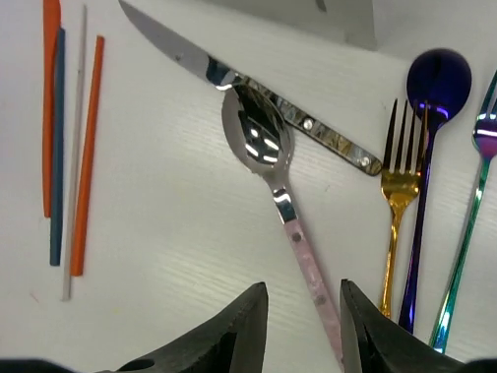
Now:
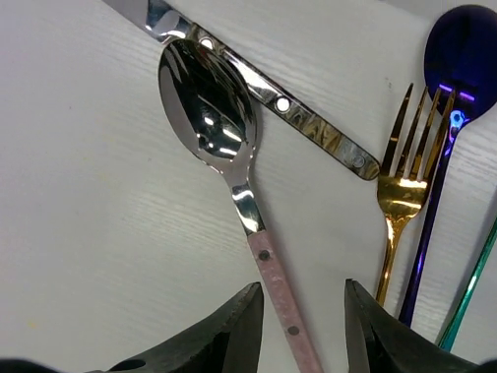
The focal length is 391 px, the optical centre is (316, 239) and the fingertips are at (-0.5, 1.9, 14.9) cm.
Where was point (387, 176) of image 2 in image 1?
[388, 172]
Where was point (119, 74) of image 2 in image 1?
[193, 115]
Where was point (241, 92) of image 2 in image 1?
[278, 117]
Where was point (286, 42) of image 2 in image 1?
[309, 82]
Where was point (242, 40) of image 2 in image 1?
[279, 83]
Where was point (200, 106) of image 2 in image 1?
[249, 124]
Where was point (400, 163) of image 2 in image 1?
[396, 162]
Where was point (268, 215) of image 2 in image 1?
[299, 206]
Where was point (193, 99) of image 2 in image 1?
[245, 121]
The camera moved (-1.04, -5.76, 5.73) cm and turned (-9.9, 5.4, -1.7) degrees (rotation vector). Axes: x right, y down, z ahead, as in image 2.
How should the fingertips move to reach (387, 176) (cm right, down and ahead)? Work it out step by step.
Same point in image 1: (388, 172)
Lens distortion: small
Without the rotation = (388, 172) rotated by (9.9, -5.4, 1.7) degrees = (356, 103)
Disparity in y = 103 − 176 = -73 px
Pixels from centre = 103 − 239 = -136 px
Depth = (focal length × move down − pixels from centre × move ahead) / disparity = (391 × (-5.76) − (-136) × 5.73) / (-73) = (-2252.16 − (-779.28)) / (-73) = -1472.88 / (-73) = 20.2 cm
Right of the camera = (x − centre x) × depth / focal length = (387 − 316) × 20.2 / 391 = 3.7 cm
Down from the camera = (y − centre y) × depth / focal length = (176 − 239) × 20.2 / 391 = -3.3 cm
Offset = (right, down, depth) − fingertips = (3.7, -3.3, 20.2) − (-0.5, 1.9, 14.9) = (4.2, -5.2, 5.3) cm
Between the fingers? no
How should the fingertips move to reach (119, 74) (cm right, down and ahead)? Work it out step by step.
Same point in image 1: (193, 115)
Lens distortion: small
Without the rotation = (193, 115) rotated by (9.9, -5.4, 1.7) degrees = (145, 24)
Disparity in y = 24 − 74 = -50 px
Pixels from centre = 24 − 239 = -215 px
Depth = (focal length × move down − pixels from centre × move ahead) / disparity = (391 × (-5.76) − (-215) × 5.73) / (-50) = (-2252.16 − (-1231.95)) / (-50) = -1020.21 / (-50) = 20.4 cm
Right of the camera ≈ -10.5 cm
Down from the camera ≈ -8.7 cm
Offset = (right, down, depth) − fingertips = (-10.5, -8.7, 20.4) − (-0.5, 1.9, 14.9) = (-10.0, -10.6, 5.5) cm
Between the fingers? no
